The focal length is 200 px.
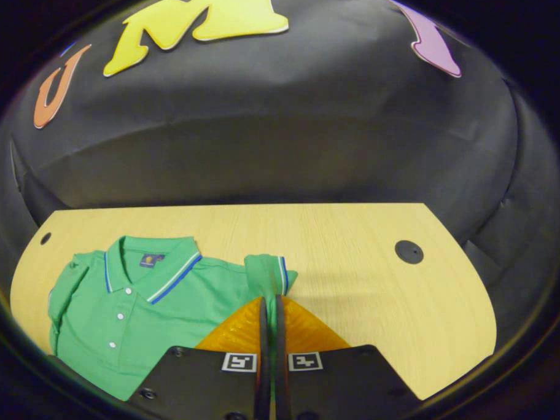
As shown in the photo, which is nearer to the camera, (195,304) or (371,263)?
(195,304)

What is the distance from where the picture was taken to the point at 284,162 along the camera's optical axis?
1.113ft

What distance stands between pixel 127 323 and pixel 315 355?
22.5 centimetres

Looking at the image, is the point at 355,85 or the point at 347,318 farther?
the point at 355,85

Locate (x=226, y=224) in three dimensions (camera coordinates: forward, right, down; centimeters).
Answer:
(32.7, -9.0, 2.8)

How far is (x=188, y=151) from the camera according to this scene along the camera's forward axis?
1.008 feet

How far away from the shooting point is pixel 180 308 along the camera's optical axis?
17.6 centimetres

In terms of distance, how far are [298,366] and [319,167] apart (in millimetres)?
341

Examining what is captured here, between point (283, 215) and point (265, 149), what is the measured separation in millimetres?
134

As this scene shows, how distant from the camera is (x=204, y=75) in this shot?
8.70 inches

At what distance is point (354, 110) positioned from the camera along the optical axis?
27.3cm

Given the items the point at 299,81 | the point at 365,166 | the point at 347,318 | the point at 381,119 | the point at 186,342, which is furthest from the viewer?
the point at 365,166

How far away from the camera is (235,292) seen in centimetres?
21.1

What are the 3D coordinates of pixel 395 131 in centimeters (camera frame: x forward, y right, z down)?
(29.4, 21.4, -16.7)

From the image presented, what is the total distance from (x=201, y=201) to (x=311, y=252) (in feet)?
0.822

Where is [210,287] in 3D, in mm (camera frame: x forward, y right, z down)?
(211, -83, 106)

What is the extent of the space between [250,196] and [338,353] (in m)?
0.352

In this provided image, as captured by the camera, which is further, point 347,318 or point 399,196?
point 399,196

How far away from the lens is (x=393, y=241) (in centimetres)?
29.1

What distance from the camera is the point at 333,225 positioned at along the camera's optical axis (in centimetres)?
32.9

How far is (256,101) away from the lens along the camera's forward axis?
0.853ft

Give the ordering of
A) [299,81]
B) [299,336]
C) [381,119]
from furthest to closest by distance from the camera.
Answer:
1. [381,119]
2. [299,81]
3. [299,336]

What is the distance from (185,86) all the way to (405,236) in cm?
46.7
